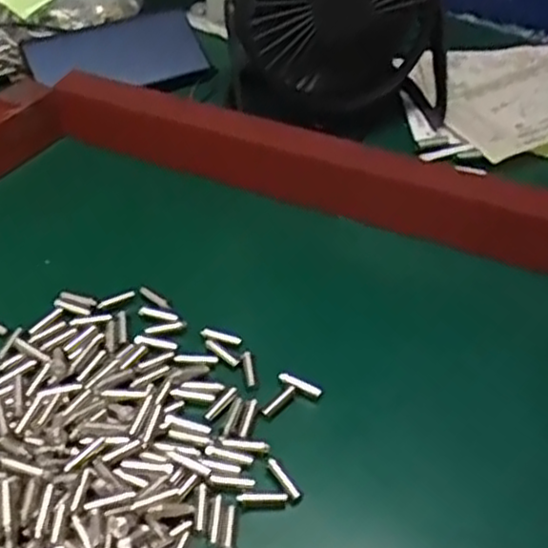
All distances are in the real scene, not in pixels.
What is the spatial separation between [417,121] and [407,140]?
0.024 m

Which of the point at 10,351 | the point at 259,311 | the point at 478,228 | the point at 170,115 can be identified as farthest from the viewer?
the point at 259,311

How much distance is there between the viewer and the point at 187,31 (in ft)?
1.839

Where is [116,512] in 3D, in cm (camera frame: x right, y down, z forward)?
(-6.4, 9.7, 30.5)

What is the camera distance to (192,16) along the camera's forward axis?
0.622 m

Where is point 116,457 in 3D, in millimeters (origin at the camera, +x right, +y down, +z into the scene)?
(-67, 78, 320)

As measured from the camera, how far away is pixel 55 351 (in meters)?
0.367

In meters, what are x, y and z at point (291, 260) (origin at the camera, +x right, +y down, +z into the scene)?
(0.011, -0.009, 0.501)

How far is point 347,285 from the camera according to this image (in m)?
0.490

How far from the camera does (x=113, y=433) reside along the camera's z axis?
329mm

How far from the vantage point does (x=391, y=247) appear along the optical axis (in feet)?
1.486

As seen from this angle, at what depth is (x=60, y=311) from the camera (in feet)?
1.272

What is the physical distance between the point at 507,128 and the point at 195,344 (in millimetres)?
269

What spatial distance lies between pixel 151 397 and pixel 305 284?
189 mm

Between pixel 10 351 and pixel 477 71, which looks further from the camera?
pixel 477 71

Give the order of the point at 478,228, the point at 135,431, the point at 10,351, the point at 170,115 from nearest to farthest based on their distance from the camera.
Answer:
the point at 135,431 < the point at 10,351 < the point at 478,228 < the point at 170,115

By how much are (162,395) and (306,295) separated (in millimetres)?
182

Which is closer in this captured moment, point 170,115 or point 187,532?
point 187,532

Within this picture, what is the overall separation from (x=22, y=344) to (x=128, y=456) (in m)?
0.085

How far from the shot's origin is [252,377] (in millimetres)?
366

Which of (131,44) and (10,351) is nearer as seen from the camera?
(10,351)

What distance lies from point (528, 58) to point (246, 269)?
26.1 centimetres

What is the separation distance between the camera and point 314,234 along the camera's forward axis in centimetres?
47.7
